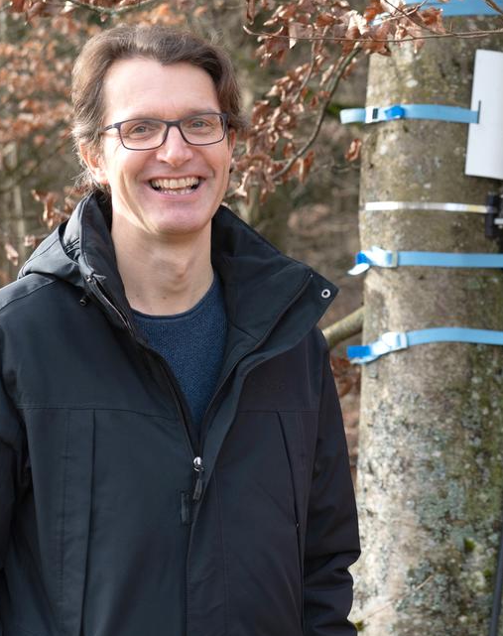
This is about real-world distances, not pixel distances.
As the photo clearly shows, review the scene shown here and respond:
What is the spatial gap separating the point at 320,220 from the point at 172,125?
14275mm

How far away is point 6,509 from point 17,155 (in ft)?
30.1

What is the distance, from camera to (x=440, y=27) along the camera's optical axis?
2966 mm

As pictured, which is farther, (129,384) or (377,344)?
(377,344)

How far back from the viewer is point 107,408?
219 centimetres

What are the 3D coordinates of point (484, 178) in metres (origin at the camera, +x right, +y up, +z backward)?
(0.84, 0.51, -3.78)

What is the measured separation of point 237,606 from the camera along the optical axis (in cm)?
222

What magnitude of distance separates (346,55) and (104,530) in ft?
8.79

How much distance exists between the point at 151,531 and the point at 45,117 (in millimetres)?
7718

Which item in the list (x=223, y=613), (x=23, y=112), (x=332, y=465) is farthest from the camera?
(x=23, y=112)

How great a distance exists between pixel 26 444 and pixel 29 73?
8482 mm

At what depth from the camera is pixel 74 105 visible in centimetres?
258

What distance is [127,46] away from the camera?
2.45m

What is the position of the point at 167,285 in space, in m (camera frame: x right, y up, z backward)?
(-0.20, 0.08, -2.46)

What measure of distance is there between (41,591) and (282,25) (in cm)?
232

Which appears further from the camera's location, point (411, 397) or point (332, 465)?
point (411, 397)

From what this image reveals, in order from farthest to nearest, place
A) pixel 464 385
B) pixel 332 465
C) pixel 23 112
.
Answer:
pixel 23 112 > pixel 464 385 > pixel 332 465

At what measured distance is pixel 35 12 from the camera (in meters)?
3.88

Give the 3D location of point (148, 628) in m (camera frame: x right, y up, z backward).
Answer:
(-0.21, -0.63, -2.14)

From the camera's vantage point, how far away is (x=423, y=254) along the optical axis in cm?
374

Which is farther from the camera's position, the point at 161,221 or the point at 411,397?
the point at 411,397

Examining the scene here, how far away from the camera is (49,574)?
2.14m

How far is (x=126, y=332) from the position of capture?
89.2 inches
